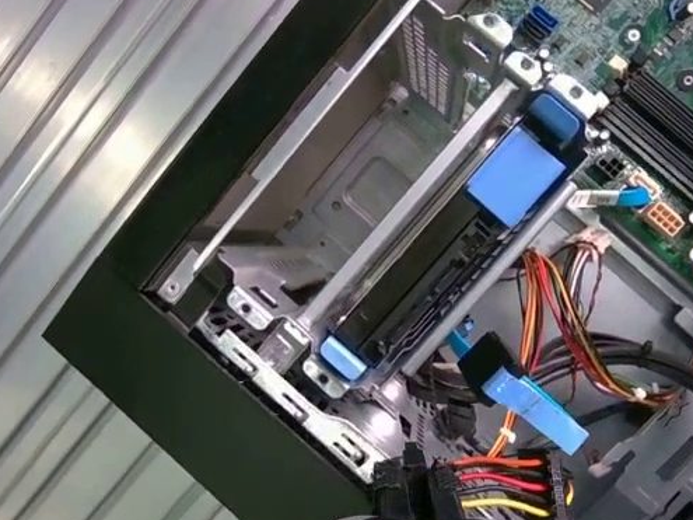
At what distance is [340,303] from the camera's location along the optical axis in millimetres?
197

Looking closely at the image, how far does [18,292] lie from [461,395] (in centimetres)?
30.8

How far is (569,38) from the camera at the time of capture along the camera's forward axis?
12.08 inches

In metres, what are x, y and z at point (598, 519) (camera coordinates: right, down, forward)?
(0.143, 0.147, 0.301)

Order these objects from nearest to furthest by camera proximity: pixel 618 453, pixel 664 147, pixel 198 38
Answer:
pixel 618 453, pixel 664 147, pixel 198 38

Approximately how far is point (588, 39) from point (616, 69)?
0.030m

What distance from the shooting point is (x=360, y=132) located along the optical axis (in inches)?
13.38

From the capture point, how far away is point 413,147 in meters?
0.336

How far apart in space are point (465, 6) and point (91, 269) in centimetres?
25.0

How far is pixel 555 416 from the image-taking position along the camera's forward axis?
0.143 m

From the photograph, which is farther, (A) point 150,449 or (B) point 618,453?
(A) point 150,449

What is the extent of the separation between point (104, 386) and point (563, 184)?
0.555 feet

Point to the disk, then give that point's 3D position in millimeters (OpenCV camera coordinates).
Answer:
(406, 295), at (21, 12, 189)

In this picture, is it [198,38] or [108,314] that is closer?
[108,314]

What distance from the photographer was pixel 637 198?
0.261 metres

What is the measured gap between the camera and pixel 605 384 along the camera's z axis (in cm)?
25.9

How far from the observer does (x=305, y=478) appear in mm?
178

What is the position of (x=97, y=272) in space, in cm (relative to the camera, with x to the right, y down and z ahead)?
(-8.2, 0.4, 18.5)
